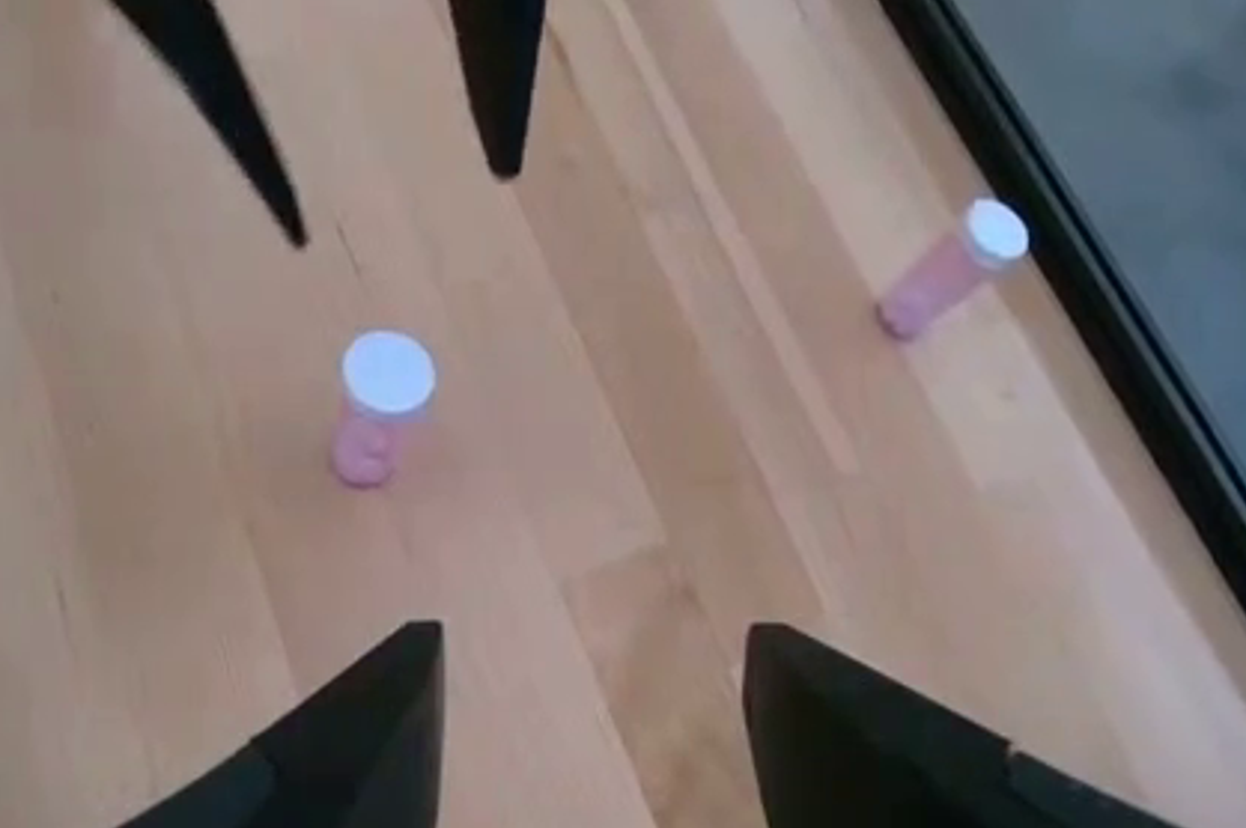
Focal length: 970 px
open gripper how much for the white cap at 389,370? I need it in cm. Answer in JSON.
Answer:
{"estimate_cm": 2.5}
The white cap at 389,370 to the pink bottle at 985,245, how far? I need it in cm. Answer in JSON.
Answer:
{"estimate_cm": 23.4}
